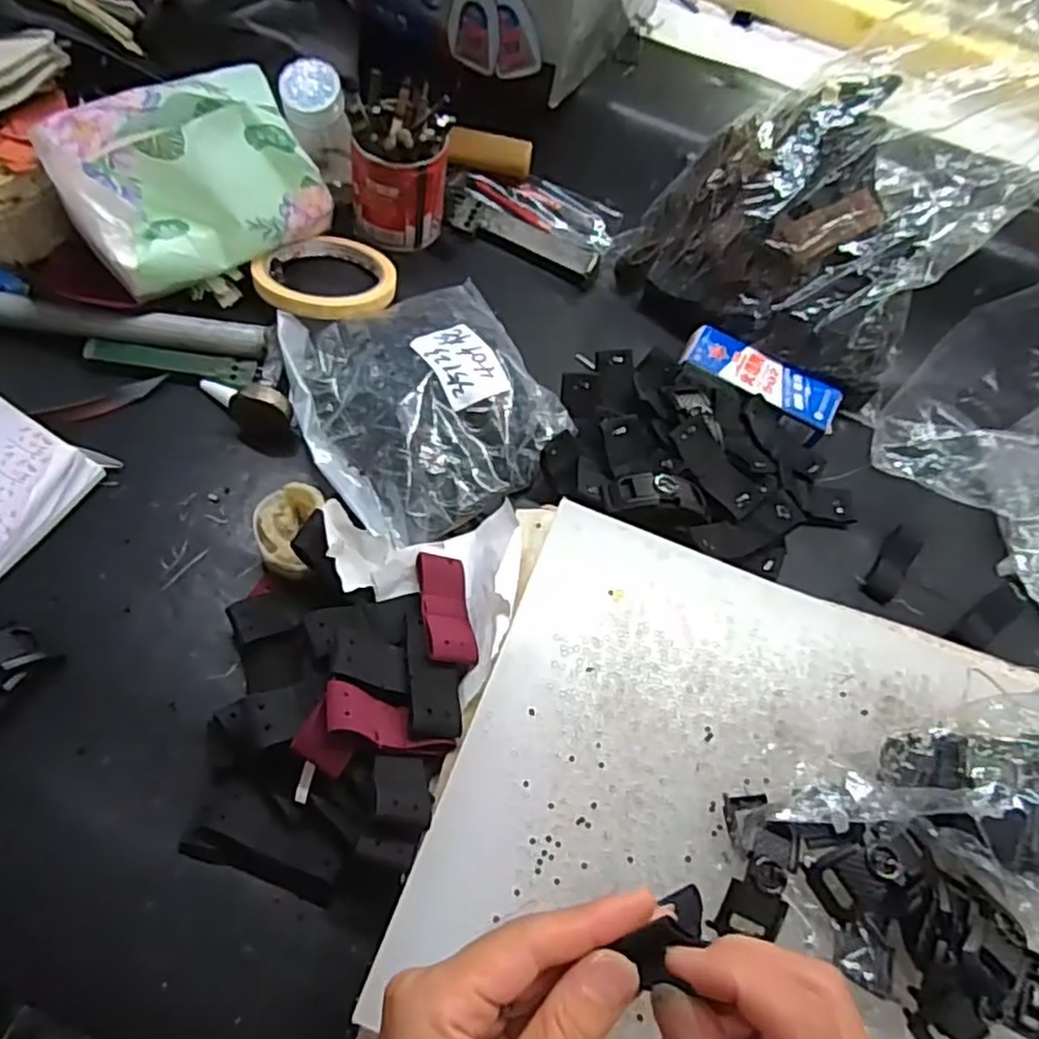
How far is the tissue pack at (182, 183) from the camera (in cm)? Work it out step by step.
Endpoints: (71, 224), (290, 129)
Physical size ≈ 14.8 cm
Size in pixels = sqrt((290 - 71)^2 + (224 - 129)^2) = 239 px
Focal length ≈ 710 px
Depth = focal length * physical size / size in pixels = 710 * 14.8 / 239 = 44.0 cm
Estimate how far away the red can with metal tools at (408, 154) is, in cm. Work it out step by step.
Endpoints: (405, 79), (405, 253)
Physical size ≈ 11.8 cm
Size in pixels = 253 - 79 = 174 px
Depth = focal length * physical size / size in pixels = 710 * 11.8 / 174 = 48.1 cm
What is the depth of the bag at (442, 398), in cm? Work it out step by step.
Endpoints: (284, 314), (433, 542)
Physical size ≈ 16.3 cm
Size in pixels = sqrt((433 - 284)^2 + (542 - 314)^2) = 272 px
Depth = focal length * physical size / size in pixels = 710 * 16.3 / 272 = 42.5 cm
